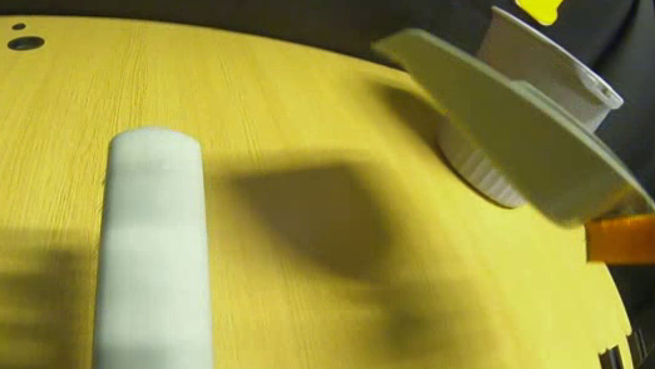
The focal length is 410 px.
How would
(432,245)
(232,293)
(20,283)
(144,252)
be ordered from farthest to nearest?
1. (432,245)
2. (232,293)
3. (20,283)
4. (144,252)

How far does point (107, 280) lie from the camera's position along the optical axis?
9.4 centimetres

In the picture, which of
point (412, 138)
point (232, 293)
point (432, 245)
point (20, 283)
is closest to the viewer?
point (20, 283)

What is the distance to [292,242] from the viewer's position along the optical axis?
1.009 feet

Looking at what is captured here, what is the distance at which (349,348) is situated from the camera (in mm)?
259

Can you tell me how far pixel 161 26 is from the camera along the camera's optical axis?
548 mm

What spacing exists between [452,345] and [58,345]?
29.6 cm

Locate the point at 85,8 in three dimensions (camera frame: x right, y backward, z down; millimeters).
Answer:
(-333, -489, -330)

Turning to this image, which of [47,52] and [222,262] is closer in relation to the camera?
[222,262]

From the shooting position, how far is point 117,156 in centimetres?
11.8

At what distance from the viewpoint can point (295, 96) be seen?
19.81 inches

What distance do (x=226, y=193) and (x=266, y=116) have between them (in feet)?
0.50

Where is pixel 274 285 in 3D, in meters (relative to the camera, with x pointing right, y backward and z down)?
(-0.035, -0.269, 0.078)

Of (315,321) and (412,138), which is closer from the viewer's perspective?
(315,321)

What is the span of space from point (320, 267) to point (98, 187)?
183 mm

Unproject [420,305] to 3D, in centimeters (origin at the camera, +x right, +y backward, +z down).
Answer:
(8.5, -32.0, 10.7)

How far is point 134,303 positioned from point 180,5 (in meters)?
0.60

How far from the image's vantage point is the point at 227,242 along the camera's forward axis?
0.28 m

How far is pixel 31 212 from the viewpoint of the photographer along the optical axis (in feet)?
0.72

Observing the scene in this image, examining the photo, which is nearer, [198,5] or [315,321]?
[315,321]

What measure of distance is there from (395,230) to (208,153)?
0.19 meters

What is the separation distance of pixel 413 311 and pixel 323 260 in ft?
0.30

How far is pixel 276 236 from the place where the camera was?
304 mm
